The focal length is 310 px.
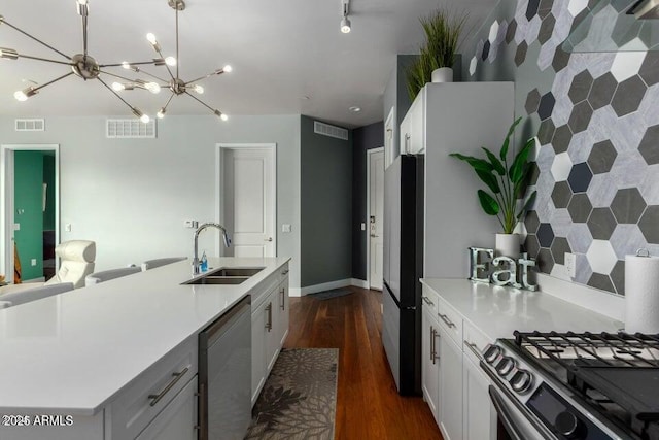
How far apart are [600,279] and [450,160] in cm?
103

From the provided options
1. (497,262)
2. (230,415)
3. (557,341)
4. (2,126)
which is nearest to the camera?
(557,341)

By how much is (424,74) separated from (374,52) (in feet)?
2.93

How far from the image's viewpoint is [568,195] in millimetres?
1548

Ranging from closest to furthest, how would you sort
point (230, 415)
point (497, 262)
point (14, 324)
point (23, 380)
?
point (23, 380) → point (14, 324) → point (230, 415) → point (497, 262)

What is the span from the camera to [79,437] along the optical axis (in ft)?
2.24

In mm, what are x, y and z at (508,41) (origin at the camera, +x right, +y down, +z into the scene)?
(1240, -1237, 2166)

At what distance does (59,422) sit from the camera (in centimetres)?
67

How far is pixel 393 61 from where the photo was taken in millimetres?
3191

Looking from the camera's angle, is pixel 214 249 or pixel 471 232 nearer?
pixel 471 232

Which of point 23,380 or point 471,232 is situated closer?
point 23,380

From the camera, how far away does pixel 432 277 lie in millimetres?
2070

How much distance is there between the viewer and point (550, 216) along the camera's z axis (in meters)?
1.69

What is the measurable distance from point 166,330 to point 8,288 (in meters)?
3.65

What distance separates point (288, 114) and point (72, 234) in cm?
392

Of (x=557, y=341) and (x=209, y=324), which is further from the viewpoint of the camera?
(x=209, y=324)

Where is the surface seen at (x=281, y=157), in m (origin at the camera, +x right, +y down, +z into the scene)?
(-0.76, -0.99, 4.92)

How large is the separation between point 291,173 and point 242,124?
3.64 feet

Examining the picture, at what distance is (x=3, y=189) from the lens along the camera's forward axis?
492 centimetres

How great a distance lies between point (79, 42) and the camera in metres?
2.90

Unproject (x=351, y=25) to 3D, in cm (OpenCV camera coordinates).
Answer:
(19, -164, 262)

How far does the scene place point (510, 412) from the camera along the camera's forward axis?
2.77ft

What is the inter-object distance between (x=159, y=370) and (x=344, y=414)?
1.49 metres
